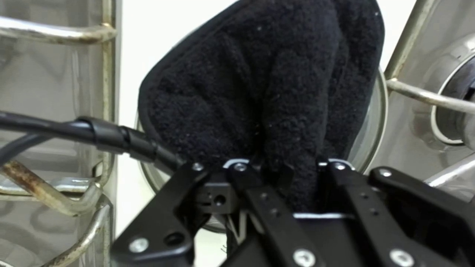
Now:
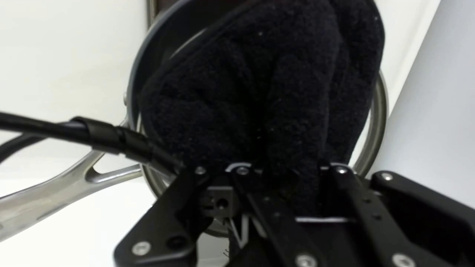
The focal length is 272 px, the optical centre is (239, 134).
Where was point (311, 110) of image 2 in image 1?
moved
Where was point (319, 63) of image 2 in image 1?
moved
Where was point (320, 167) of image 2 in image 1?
moved
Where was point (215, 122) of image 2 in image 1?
moved
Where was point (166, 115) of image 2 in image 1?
moved
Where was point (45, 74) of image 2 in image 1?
out of view
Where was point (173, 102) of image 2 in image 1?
moved
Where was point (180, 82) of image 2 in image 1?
moved
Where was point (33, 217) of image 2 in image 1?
out of view
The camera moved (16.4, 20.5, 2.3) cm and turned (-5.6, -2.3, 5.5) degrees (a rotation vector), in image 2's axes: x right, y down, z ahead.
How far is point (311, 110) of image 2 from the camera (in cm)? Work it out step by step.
Match in image 1: it moved, so can't triangulate
Depth by eye: about 12.7 cm
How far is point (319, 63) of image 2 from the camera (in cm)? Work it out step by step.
Match in image 1: it moved, so can't triangulate
Depth by eye: about 12.4 cm
